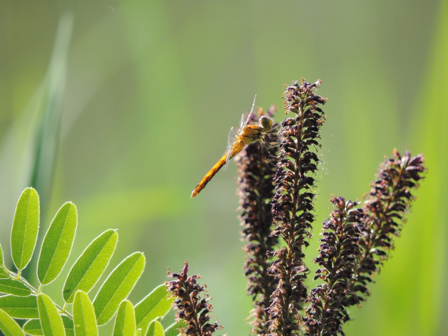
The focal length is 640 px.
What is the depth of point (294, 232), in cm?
19.2
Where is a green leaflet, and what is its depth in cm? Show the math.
Location: (25, 228)
Edges: (19, 270), (30, 188)
Span in pixels = √((30 - 19)² + (270 - 188)²) = 83 px
Real span ≈ 2.6 cm
Distance = focal length × real span / span in pixels = 640 × 2.6 / 83 = 20.0 cm
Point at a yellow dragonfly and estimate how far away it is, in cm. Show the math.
Location: (238, 143)
Edges: (191, 197), (263, 116)
Span in pixels = √((263 - 191)² + (197 - 116)²) = 108 px
Real span ≈ 4.3 cm
Distance = focal length × real span / span in pixels = 640 × 4.3 / 108 = 25.5 cm
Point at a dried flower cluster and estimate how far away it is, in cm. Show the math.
Location: (385, 215)
Edges: (354, 304), (408, 152)
Span in pixels = √((408 - 354)² + (304 - 152)²) = 161 px
Real span ≈ 5.2 cm
Distance = focal length × real span / span in pixels = 640 × 5.2 / 161 = 20.7 cm
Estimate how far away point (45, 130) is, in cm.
26.3
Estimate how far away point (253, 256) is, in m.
0.222
